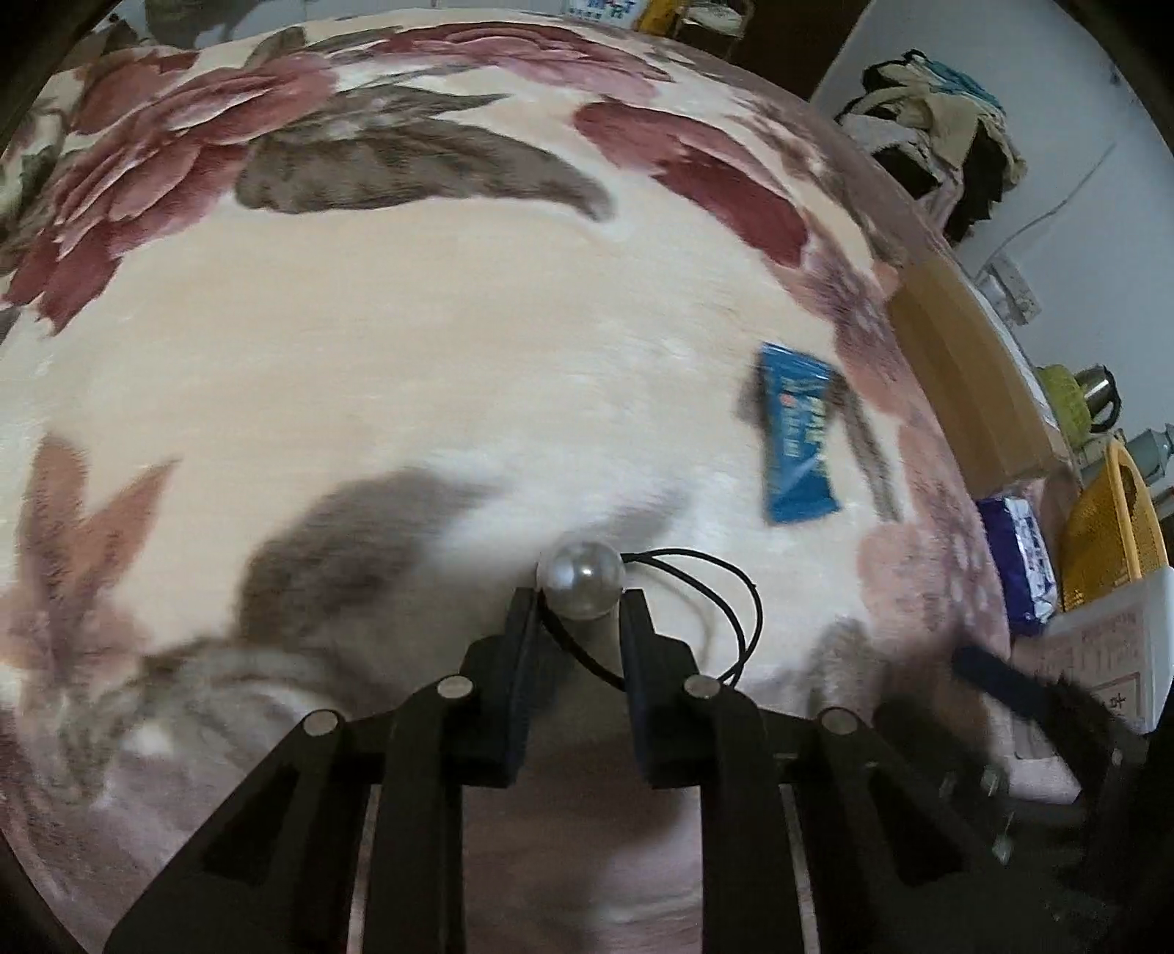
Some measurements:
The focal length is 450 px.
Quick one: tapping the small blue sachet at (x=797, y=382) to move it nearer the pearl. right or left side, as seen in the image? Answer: Right.
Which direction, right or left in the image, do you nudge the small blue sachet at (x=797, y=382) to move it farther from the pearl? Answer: Right.
